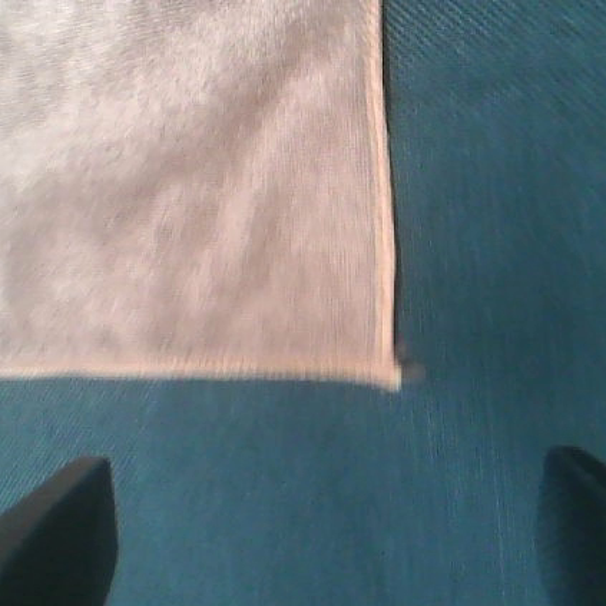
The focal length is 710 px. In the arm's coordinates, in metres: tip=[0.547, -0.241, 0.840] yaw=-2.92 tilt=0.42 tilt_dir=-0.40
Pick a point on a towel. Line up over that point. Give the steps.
Towel: at (122, 188)
Where the gripper would land: (426, 387)
Error right in the picture ≈ -0.106 m
Error up in the picture ≈ 0.059 m
Picture right, in the arm's axes = (cos(yaw), sin(yaw)) = (cos(-2.92), sin(-2.92)) = (-0.976, -0.220)
Picture up, in the arm's axes = (-sin(yaw), cos(yaw)) = (0.220, -0.976)
Move = error right × picture right + error up × picture up = -0.106 × (-0.976, -0.220) + 0.059 × (0.220, -0.976) = (0.116, -0.034) m
Target = tip + move = (0.547, -0.241) + (0.116, -0.034) = (0.663, -0.275) m
Length of the move = √(0.116² + (-0.034)²) = 0.121 m
Lined up already (within 0.02 m)? 0.121 ≥ 0.02, so no
